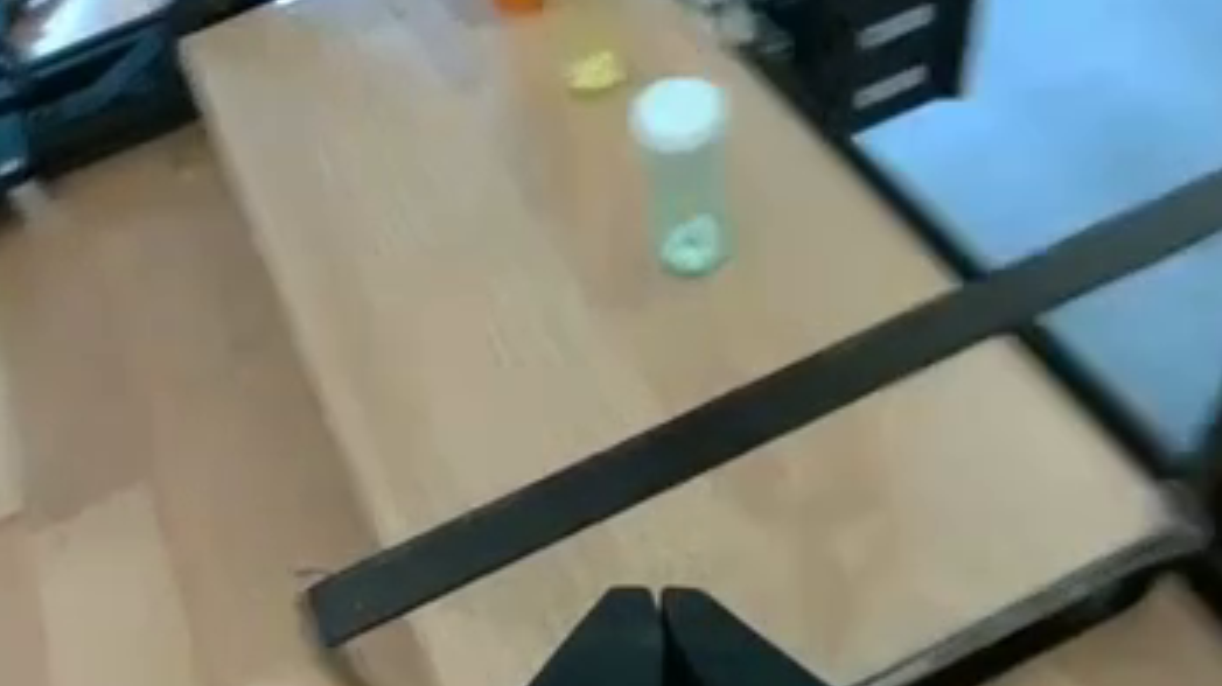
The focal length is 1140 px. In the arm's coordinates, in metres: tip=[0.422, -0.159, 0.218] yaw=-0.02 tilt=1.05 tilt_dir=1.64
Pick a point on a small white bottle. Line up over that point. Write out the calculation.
Small white bottle: at (677, 117)
Going straight down, the gripper lands: below the image
Offset right in the image ≈ 0.009 m
Offset up in the image ≈ 0.237 m
Image right, in the arm's axes = (cos(yaw), sin(yaw)) = (cos(-0.02), sin(-0.02)) = (1.000, -0.020)
Image up, in the arm's axes = (-sin(yaw), cos(yaw)) = (0.020, 1.000)
Move = offset right * image right + offset up * image up = 0.009 * (1.000, -0.020) + 0.237 * (0.020, 1.000) = (0.014, 0.237) m
New position = tip + move = (0.422, -0.159) + (0.014, 0.237) = (0.436, 0.078) m
Length of the move = sqrt(0.014^2 + 0.237^2) = 0.237 m
Lined up to begin with (within 0.02 m)? 0.237 >= 0.02, so no
